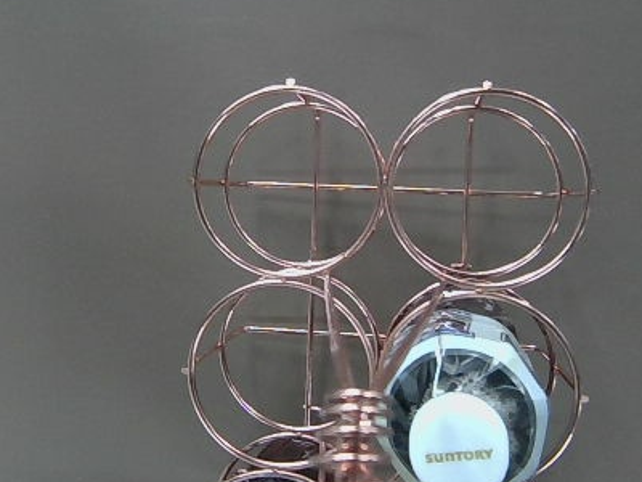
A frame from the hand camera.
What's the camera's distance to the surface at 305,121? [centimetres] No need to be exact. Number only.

46

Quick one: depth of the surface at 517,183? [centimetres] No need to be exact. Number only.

45

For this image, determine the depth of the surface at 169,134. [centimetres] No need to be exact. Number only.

46

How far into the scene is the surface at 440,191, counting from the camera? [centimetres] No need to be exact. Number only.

45

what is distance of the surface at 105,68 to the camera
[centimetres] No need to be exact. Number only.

46

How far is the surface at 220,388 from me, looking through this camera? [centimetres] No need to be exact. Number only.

46

